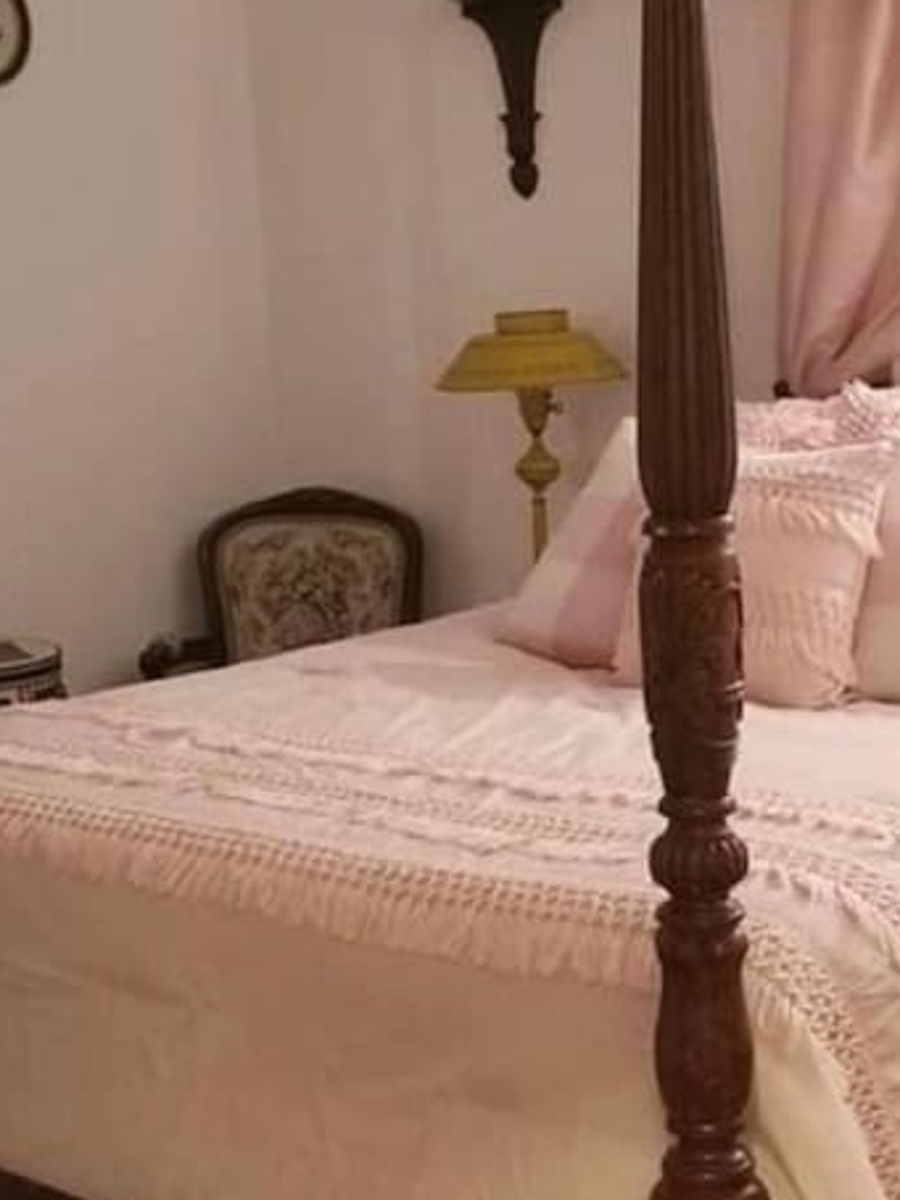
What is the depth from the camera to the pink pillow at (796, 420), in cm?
383.4
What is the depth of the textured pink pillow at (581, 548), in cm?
373.2
